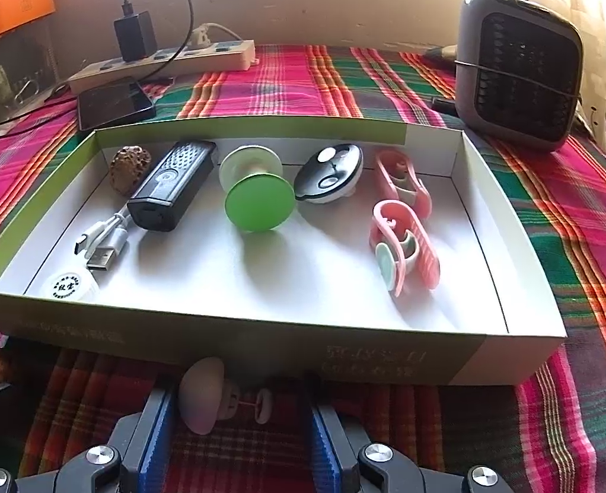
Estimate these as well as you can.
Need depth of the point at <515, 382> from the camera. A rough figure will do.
12 centimeters
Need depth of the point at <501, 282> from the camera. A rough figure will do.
16 centimeters
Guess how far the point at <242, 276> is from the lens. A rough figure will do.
16 centimeters
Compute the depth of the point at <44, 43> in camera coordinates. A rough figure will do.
44 centimeters
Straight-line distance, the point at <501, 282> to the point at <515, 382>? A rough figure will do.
5 centimeters
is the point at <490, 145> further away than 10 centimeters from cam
yep
